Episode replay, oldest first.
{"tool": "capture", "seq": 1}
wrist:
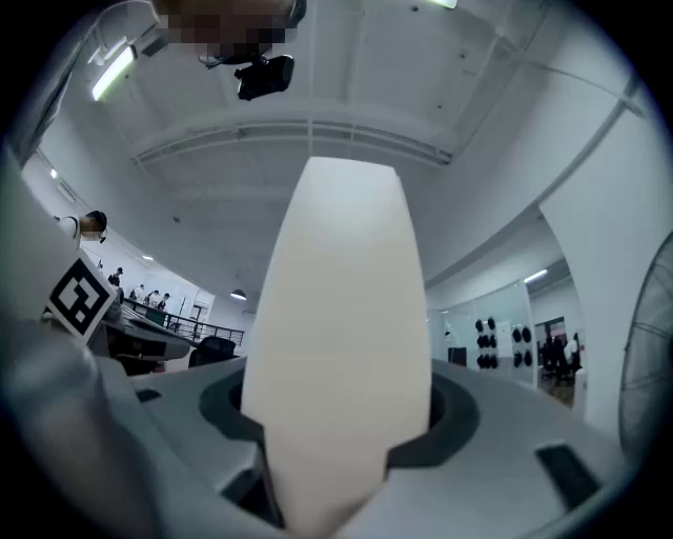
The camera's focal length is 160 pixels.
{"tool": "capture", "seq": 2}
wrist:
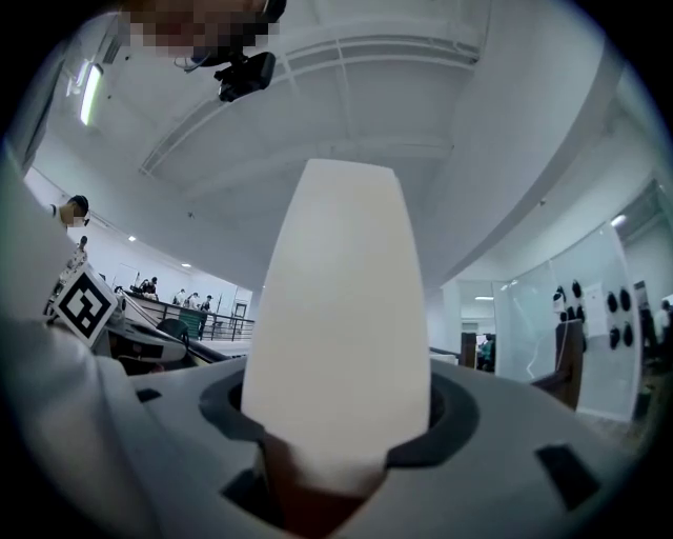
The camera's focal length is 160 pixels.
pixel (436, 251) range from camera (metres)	2.49
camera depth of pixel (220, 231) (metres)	3.89
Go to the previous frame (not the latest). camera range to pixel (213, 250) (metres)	4.45
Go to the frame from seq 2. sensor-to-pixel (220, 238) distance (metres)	3.96
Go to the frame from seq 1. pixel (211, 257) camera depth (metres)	4.54
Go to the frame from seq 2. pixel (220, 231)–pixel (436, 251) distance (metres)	5.36
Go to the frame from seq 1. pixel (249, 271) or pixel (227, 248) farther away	pixel (249, 271)
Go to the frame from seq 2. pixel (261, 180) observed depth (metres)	2.53
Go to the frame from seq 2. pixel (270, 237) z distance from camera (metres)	4.37
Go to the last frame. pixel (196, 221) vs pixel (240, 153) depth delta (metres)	1.22
